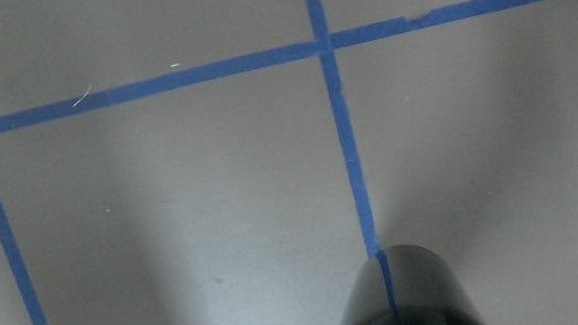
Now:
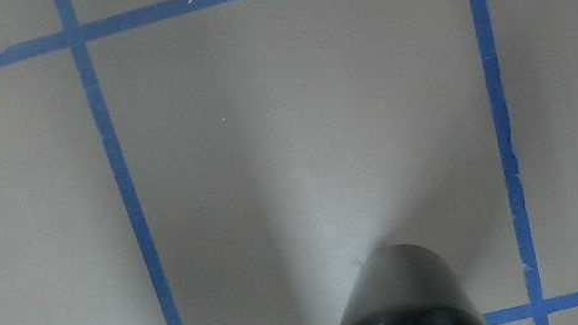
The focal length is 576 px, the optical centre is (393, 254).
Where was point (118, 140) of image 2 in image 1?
[10, 226]
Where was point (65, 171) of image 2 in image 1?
out of view
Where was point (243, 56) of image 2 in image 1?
[126, 154]
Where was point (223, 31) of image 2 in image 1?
[107, 132]
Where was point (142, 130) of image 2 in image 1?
[33, 218]
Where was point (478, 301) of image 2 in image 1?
out of view
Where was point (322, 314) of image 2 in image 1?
out of view
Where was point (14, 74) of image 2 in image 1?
out of view
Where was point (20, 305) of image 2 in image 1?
out of view
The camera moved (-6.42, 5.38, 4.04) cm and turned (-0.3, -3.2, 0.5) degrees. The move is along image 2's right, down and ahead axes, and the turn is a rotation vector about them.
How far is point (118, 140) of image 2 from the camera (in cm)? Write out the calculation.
In image 1: (10, 226)
Lens distortion: small
With the camera's turn undone = (10, 226) rotated by (0.3, 3.2, -0.5) degrees = (54, 227)
Shift in y = 227 - 140 = 87 px
Pixels from centre = 227 - 254 = -27 px
Depth = (focal length * move down - pixels from centre * move ahead) / shift = (576 * 5.38 - (-27) * 4.04) / 87 = (3098.88 - (-109.08)) / 87 = 3207.96 / 87 = 36.9 cm
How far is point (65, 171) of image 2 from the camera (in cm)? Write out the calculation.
In image 1: out of view, so can't triangulate
Estimated depth ~ 36.7 cm
